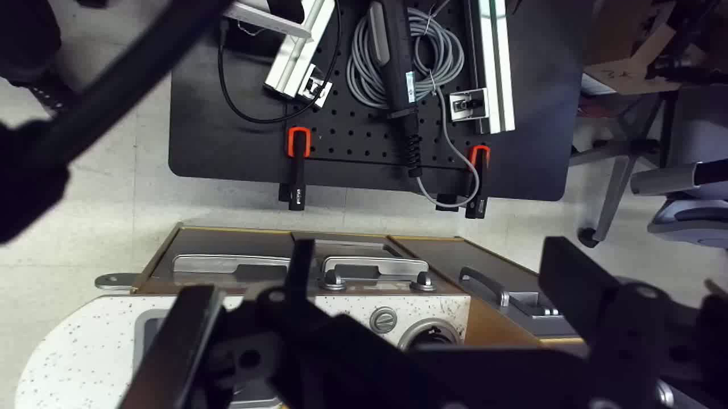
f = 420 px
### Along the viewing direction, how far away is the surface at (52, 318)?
As far as I can tell, the surface at (52, 318) is 117 centimeters from the camera.

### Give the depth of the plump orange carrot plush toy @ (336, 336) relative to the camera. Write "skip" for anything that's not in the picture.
skip

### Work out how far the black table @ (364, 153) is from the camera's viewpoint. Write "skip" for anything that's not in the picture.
Along the camera's viewing axis, the black table @ (364, 153) is 58 centimeters out.

